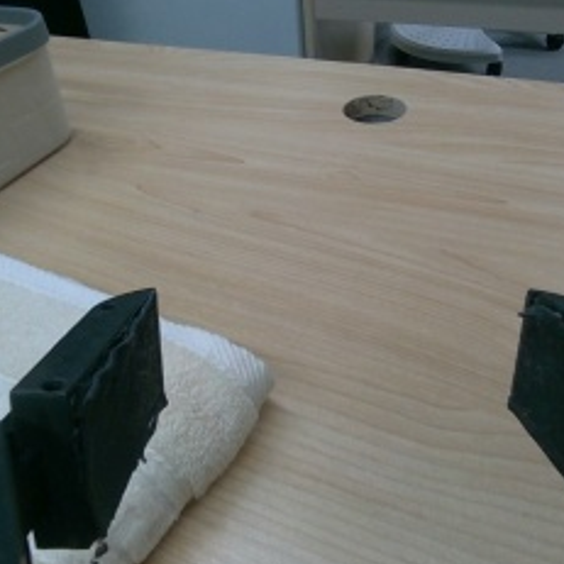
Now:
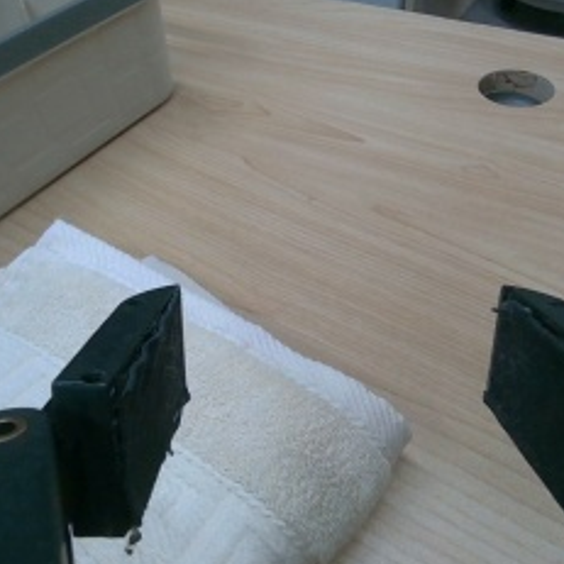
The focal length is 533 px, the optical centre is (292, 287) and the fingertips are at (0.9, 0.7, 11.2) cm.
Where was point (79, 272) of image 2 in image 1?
out of view
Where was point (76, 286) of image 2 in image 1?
out of view
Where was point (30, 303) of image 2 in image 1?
out of view
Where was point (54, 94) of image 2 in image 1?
out of view
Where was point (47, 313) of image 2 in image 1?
out of view
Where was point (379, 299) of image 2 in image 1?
[255, 284]
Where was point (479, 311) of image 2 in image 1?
[342, 284]
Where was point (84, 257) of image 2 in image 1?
out of view
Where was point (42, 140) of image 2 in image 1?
out of view
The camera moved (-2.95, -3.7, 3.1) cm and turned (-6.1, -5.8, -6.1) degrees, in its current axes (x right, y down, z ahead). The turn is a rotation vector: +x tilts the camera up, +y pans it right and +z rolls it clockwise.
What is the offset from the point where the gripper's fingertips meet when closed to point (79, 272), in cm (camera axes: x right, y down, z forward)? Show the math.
Match in image 1: out of view, so can't triangulate
Depth ~ 21.1 cm
Right of the camera = (x - centre x) * depth / focal length = (79 - 292) * 21.1 / 533 = -8.4 cm
Down from the camera = (y - centre y) * depth / focal length = (272 - 287) * 21.1 / 533 = -0.6 cm
From the fingertips = (right, down, depth) - fingertips = (-8.4, -0.6, 21.1) - (0.9, 0.7, 11.2) = (-9.3, -1.3, 9.9) cm
Between the fingers? no
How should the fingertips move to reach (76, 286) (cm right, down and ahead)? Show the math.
Match in image 1: out of view, so can't triangulate
Depth ~ 20.7 cm
Right of the camera = (x - centre x) * depth / focal length = (76 - 292) * 20.7 / 533 = -8.4 cm
Down from the camera = (y - centre y) * depth / focal length = (286 - 287) * 20.7 / 533 = 0.0 cm
From the fingertips = (right, down, depth) - fingertips = (-8.4, 0.0, 20.7) - (0.9, 0.7, 11.2) = (-9.3, -0.7, 9.5) cm
Between the fingers? no
